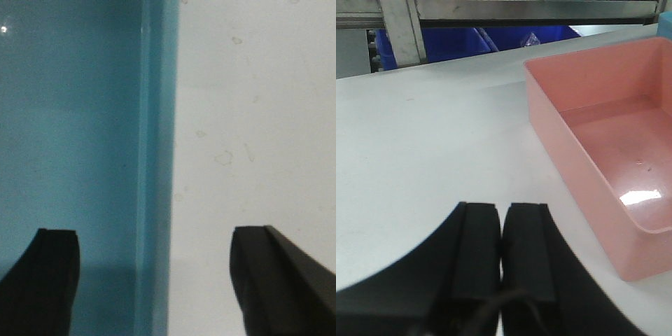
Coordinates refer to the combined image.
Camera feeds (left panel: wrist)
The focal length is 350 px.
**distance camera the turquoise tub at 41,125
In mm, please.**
186 millimetres

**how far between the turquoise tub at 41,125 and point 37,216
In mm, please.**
50 millimetres

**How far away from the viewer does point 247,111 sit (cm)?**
20.7 centimetres

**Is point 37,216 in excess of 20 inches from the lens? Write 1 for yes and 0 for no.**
0

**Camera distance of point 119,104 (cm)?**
19.0 centimetres

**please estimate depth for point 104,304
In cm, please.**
19.9 centimetres

